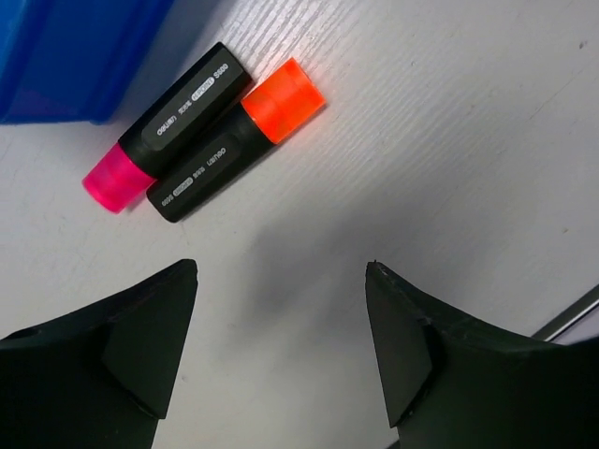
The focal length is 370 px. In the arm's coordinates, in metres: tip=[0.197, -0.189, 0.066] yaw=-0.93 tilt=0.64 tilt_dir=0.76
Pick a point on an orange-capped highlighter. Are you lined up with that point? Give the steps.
Orange-capped highlighter: pixel (235, 144)
Where the gripper would land if lowered straight down: (293, 232)
Gap right in the picture ≈ -0.026 m
Gap up in the picture ≈ 0.048 m
Picture right, in the arm's axes = (cos(yaw), sin(yaw)) = (cos(-0.93), sin(-0.93)) = (0.598, -0.802)
Picture up, in the arm's axes = (-sin(yaw), cos(yaw)) = (0.802, 0.598)
Move = gap right × picture right + gap up × picture up = -0.026 × (0.598, -0.802) + 0.048 × (0.802, 0.598) = (0.023, 0.050) m
Target = tip + move = (0.197, -0.189) + (0.023, 0.050) = (0.220, -0.139) m
Length of the move = √(0.023² + 0.050²) = 0.055 m
Lined up (within 0.02 m)? 0.055 ≥ 0.02, so no
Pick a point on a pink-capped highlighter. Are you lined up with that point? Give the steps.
Pink-capped highlighter: pixel (173, 126)
Where the gripper would land if lowered straight down: (293, 232)
Gap right in the picture ≈ -0.058 m
Gap up in the picture ≈ 0.057 m
Picture right, in the arm's axes = (cos(yaw), sin(yaw)) = (cos(-0.93), sin(-0.93)) = (0.598, -0.802)
Picture up, in the arm's axes = (-sin(yaw), cos(yaw)) = (0.802, 0.598)
Move = gap right × picture right + gap up × picture up = -0.058 × (0.598, -0.802) + 0.057 × (0.802, 0.598) = (0.011, 0.081) m
Target = tip + move = (0.197, -0.189) + (0.011, 0.081) = (0.208, -0.108) m
Length of the move = √(0.011² + 0.081²) = 0.082 m
Lined up (within 0.02 m)? 0.082 ≥ 0.02, so no
